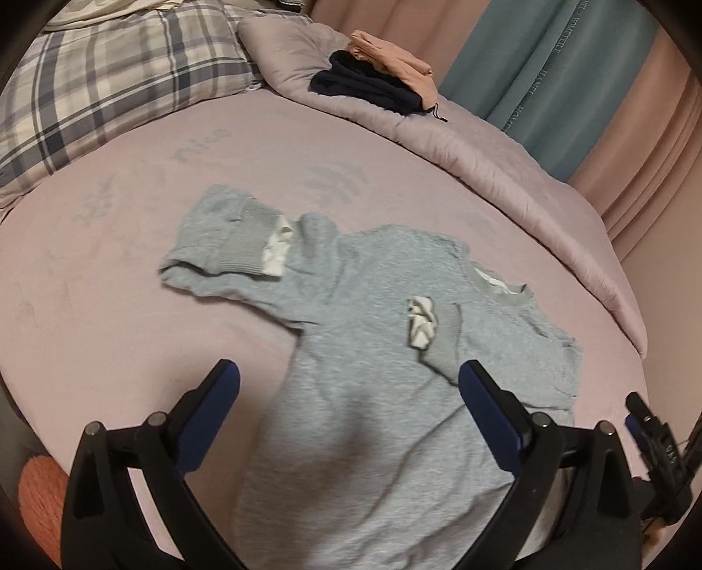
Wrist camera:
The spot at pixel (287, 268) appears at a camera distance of 27 centimeters.
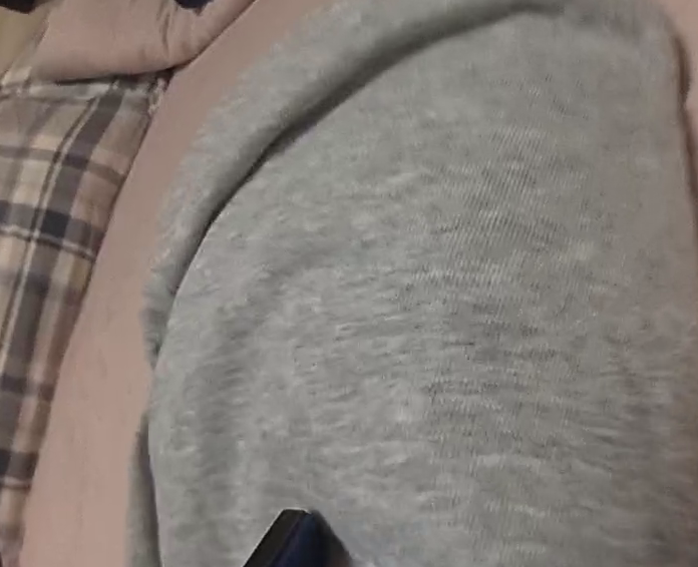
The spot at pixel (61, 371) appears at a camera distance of 70 centimeters.
